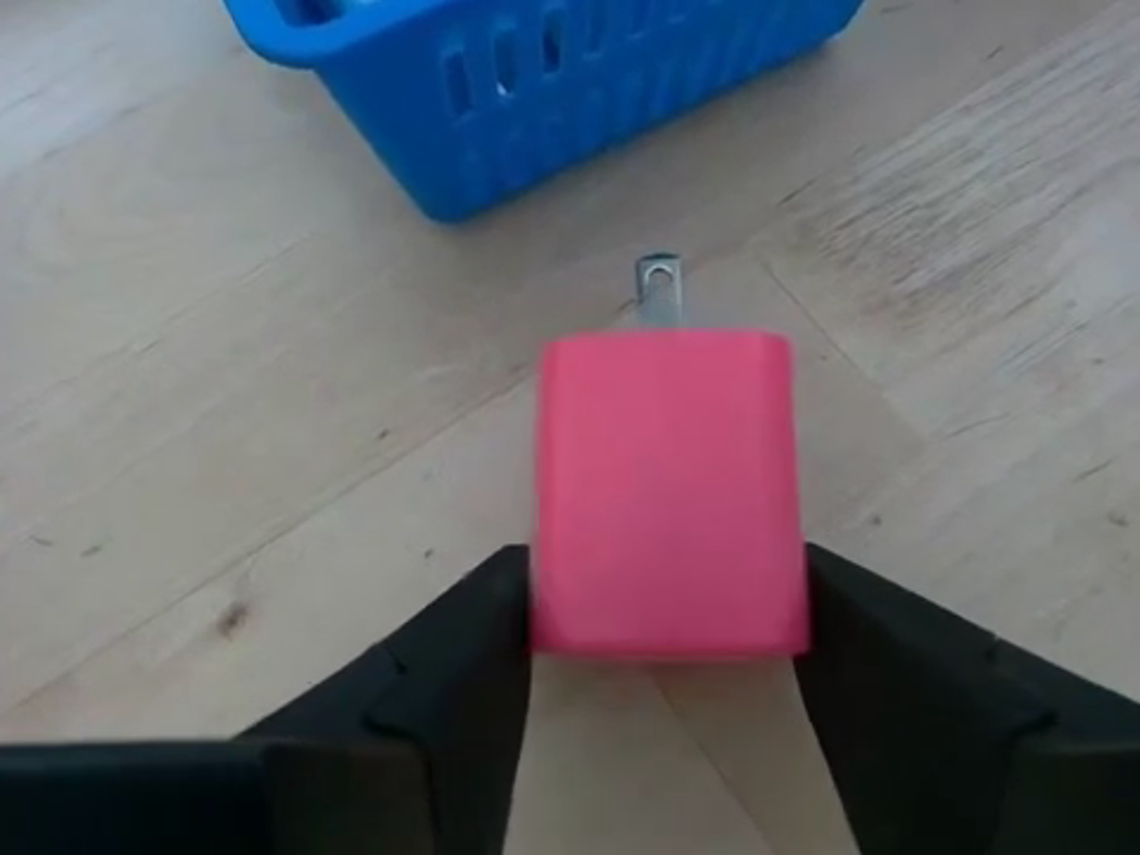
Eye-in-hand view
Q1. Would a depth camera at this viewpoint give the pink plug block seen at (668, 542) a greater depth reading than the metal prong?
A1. No.

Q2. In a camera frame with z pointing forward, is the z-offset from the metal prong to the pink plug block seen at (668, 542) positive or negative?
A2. Negative.

